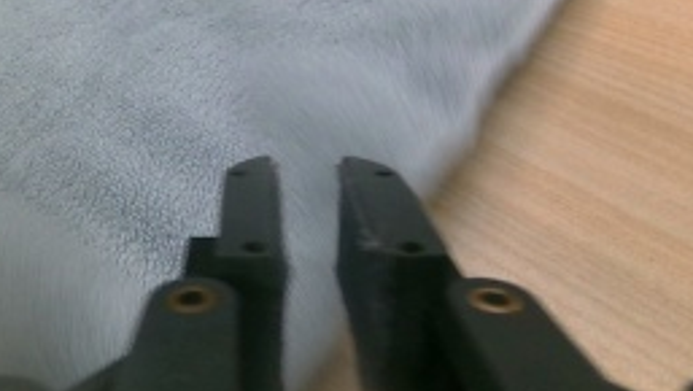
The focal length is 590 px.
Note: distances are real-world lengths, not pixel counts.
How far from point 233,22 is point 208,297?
148 mm

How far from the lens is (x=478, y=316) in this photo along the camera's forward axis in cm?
7.0

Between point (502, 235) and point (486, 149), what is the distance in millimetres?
26

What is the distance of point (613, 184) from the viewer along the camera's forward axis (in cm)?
15.8

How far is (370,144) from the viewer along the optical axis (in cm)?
16.4

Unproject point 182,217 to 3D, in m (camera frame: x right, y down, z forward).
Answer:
(-0.047, 0.006, 0.162)

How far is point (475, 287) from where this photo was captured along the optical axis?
76 millimetres

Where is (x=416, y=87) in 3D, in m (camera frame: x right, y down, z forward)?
(0.019, -0.031, 0.171)

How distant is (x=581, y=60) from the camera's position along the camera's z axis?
17.6 cm

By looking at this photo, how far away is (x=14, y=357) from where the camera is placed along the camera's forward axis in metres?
0.14

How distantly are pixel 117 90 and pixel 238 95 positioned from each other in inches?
1.78

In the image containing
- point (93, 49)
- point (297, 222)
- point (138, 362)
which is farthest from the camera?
point (93, 49)

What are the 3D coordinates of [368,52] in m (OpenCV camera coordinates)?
(0.006, -0.044, 0.180)

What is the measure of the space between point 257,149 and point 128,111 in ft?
0.16

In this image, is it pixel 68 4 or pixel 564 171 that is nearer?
pixel 564 171

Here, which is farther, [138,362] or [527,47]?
[527,47]

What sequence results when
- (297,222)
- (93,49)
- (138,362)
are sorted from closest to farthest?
(138,362) < (297,222) < (93,49)

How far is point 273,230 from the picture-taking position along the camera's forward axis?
0.08 meters

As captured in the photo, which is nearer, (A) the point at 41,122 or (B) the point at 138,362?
(B) the point at 138,362

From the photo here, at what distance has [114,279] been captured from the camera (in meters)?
0.16

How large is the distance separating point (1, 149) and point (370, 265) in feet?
0.53

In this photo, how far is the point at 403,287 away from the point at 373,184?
0.02 m

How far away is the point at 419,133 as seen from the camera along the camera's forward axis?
0.16 metres
